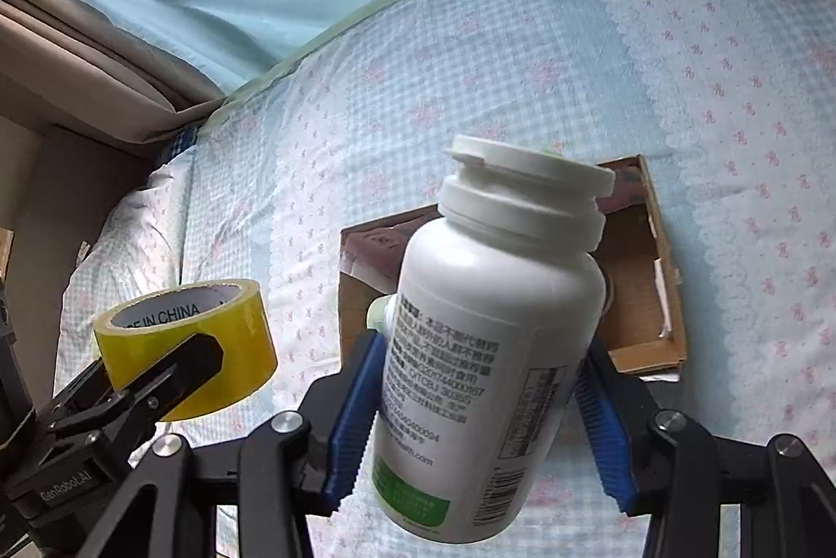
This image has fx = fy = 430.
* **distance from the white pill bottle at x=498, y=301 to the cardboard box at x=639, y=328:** 0.340 m
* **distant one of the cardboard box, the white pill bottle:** the cardboard box
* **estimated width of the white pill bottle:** 0.041 m
